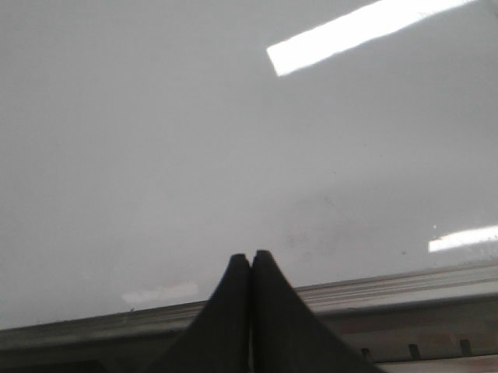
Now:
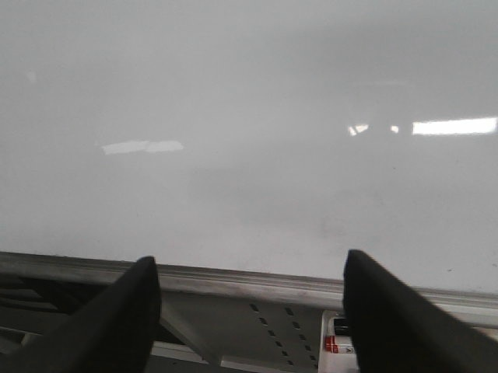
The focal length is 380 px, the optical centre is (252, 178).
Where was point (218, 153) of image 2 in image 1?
[197, 192]
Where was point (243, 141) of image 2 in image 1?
[216, 178]
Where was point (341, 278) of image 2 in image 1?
[312, 283]
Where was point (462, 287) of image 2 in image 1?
[417, 267]
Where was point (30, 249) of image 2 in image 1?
[34, 320]
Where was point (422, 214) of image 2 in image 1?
[366, 207]
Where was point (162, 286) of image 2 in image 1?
[152, 329]
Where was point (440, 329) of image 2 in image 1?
on the gripper
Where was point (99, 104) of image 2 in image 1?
[103, 174]
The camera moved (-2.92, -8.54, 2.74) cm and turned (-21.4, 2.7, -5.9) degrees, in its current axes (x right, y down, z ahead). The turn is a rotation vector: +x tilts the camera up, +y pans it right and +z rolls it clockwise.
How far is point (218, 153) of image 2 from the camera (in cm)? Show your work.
In image 1: (197, 192)
Lens distortion: small
Corrected for the turn = (197, 192) rotated by (21.4, -2.7, 5.9) degrees = (181, 37)
Parallax in y = 37 - 153 = -116 px
Pixels from centre = 37 - 178 = -141 px
Depth = (focal length · move down - pixels from centre · move ahead) / parallax = (380 · (-8.54) - (-141) · 2.74) / (-116) = (-3245.2 - (-386.34)) / (-116) = -2858.86 / (-116) = 24.6 cm
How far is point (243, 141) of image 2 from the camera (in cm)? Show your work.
In image 1: (216, 178)
Lens distortion: small
Corrected for the turn = (216, 178) rotated by (21.4, -2.7, 5.9) degrees = (202, 24)
Parallax in y = 24 - 141 = -117 px
Pixels from centre = 24 - 178 = -154 px
Depth = (focal length · move down - pixels from centre · move ahead) / parallax = (380 · (-8.54) - (-154) · 2.74) / (-117) = (-3245.2 - (-421.96)) / (-117) = -2823.24 / (-117) = 24.1 cm
